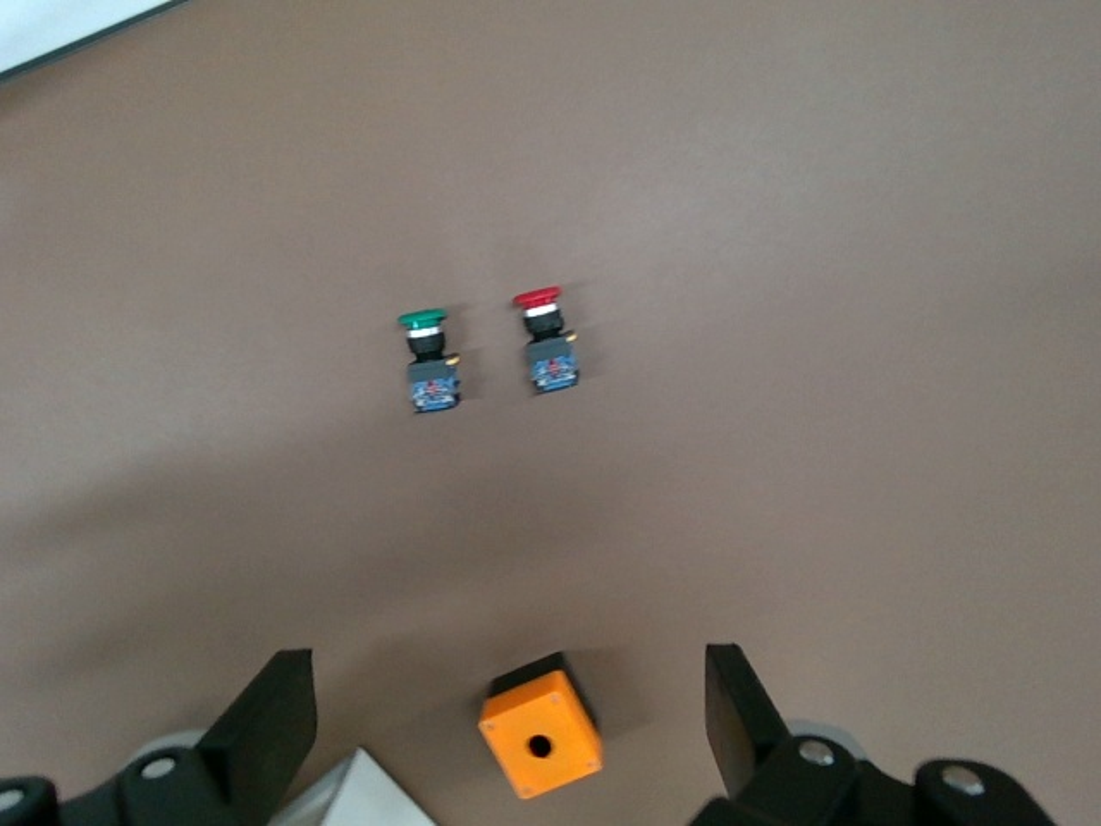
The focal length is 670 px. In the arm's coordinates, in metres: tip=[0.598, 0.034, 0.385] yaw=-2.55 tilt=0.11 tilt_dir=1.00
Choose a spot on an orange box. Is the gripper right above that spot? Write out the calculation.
Orange box: pixel (537, 723)
Spot straight below the gripper: (582, 413)
Offset right in the image: about -0.036 m
Offset up in the image: about -0.243 m
Image right, in the arm's axes = (cos(yaw), sin(yaw)) = (cos(-2.55), sin(-2.55)) = (-0.830, -0.558)
Image up, in the arm's axes = (-sin(yaw), cos(yaw)) = (0.558, -0.830)
Move = offset right * image right + offset up * image up = -0.036 * (-0.830, -0.558) + (-0.243) * (0.558, -0.830) = (-0.106, 0.222) m
Goal = tip + move = (0.598, 0.034) + (-0.106, 0.222) = (0.492, 0.256) m
Length of the move = sqrt((-0.106)^2 + 0.222^2) = 0.246 m
Lined up (within 0.02 m)? 0.246 >= 0.02, so no
